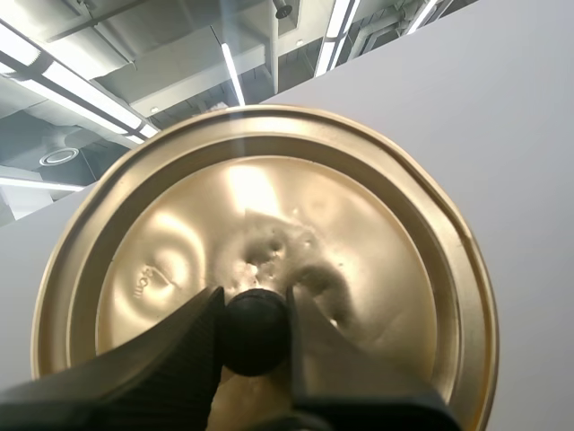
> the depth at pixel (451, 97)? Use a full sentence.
Along the camera's viewing axis, pixel (451, 97) is 28.2cm out.
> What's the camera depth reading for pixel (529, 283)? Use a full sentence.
The range from the camera to pixel (529, 283) is 25.1cm.
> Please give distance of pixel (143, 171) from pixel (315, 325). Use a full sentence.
A string stretched from pixel (143, 171) to pixel (315, 325) would measure 9.2cm.
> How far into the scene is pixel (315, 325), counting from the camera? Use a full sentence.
The scene depth at pixel (315, 325) is 8.9cm.
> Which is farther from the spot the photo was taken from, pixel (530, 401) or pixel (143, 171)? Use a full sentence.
Of pixel (530, 401) and pixel (143, 171), the one with the larger depth is pixel (530, 401).
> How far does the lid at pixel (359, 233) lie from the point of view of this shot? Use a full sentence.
The lid at pixel (359, 233) sits 13.7cm from the camera.
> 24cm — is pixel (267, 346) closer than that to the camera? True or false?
true
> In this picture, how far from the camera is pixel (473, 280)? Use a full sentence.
The photo places pixel (473, 280) at a depth of 12.7cm.
